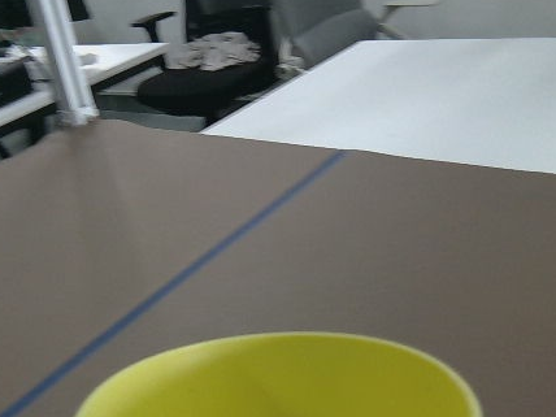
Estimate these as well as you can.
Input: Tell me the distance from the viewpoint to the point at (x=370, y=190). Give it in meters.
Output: Approx. 0.504 meters.
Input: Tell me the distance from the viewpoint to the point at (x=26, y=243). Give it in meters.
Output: Approx. 0.543 meters.
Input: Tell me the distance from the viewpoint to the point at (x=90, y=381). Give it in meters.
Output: Approx. 0.352 meters.
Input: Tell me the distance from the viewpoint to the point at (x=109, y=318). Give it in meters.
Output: Approx. 0.407 meters.
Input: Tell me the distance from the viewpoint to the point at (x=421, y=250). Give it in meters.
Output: Approx. 0.414 meters.
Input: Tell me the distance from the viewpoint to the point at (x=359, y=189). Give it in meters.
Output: Approx. 0.510 meters.
